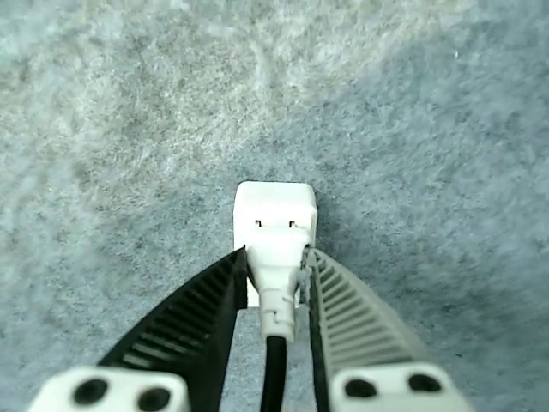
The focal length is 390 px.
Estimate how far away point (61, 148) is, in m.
0.138
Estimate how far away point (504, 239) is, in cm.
14.9
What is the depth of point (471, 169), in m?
0.135
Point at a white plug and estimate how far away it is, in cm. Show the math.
Location: (275, 212)
Opposite edges: (271, 335), (276, 182)
Size in the image = √((276 - 271)² + (335 - 182)²) = 153 px
Real size ≈ 5.3 cm
Depth = focal length × real size / size in the image = 390 × 5.3 / 153 = 13.5 cm
